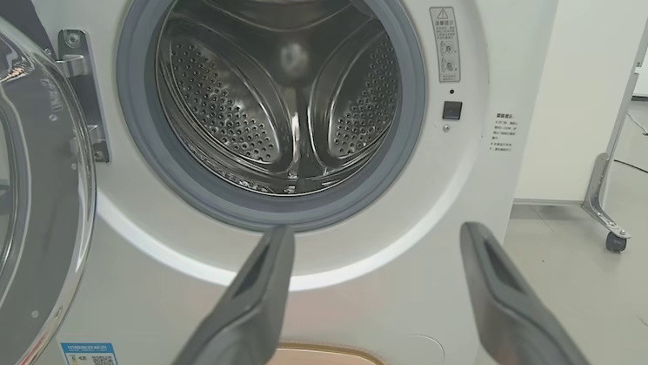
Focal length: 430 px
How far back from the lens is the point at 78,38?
44.8 centimetres
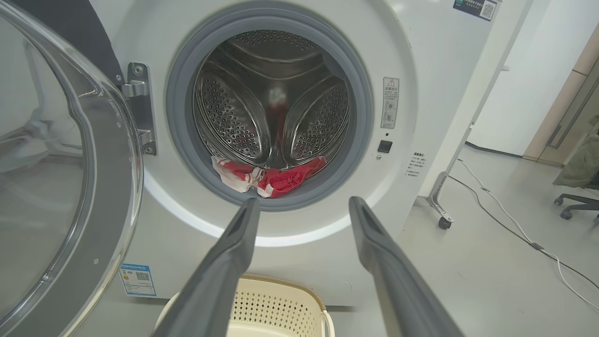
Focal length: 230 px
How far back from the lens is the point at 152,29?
29.8 centimetres
